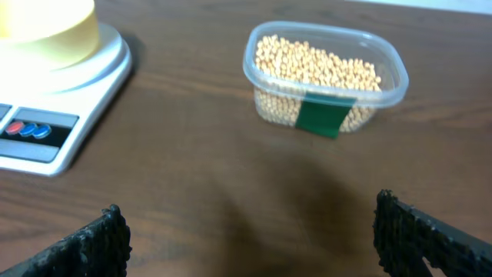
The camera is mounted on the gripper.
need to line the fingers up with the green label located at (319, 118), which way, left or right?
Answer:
right
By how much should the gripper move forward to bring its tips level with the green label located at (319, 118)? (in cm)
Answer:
17.0 cm
